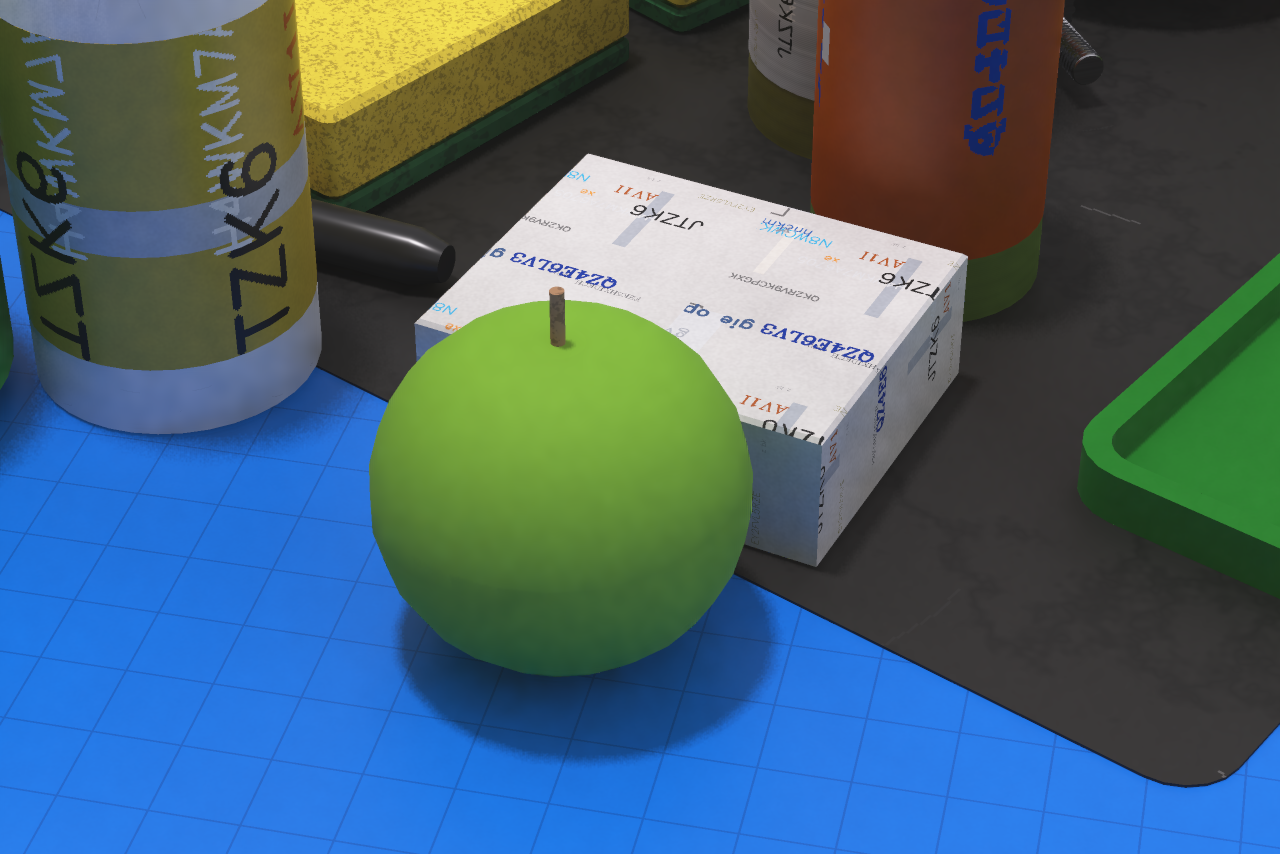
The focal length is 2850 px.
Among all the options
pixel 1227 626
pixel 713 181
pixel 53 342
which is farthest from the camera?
pixel 713 181

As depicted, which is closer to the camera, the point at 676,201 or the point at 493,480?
the point at 493,480

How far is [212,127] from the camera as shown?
511 millimetres

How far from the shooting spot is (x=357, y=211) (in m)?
0.59

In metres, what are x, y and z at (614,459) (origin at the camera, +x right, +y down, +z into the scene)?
(-0.004, 0.005, 0.454)

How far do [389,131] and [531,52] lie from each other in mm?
45

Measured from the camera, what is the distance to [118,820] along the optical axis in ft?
1.52

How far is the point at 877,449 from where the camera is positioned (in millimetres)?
527

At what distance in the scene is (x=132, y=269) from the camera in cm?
52.4

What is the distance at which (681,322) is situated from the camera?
52.6 centimetres

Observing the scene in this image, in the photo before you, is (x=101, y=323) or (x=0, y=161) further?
(x=0, y=161)

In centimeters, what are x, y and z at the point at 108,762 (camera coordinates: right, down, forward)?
(-8.8, 5.6, 47.4)

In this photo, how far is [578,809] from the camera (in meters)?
0.47

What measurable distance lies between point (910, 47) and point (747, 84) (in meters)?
0.12

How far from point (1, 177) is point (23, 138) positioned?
0.357ft

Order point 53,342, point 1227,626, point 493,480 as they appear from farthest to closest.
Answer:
1. point 53,342
2. point 1227,626
3. point 493,480

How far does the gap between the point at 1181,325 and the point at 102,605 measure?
223 mm

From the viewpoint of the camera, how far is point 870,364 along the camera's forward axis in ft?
1.69

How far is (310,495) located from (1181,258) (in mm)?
192

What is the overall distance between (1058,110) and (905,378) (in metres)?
0.14

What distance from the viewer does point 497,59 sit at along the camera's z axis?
0.62 metres

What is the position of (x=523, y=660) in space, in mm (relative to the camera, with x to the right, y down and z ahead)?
(-19, 38, 470)
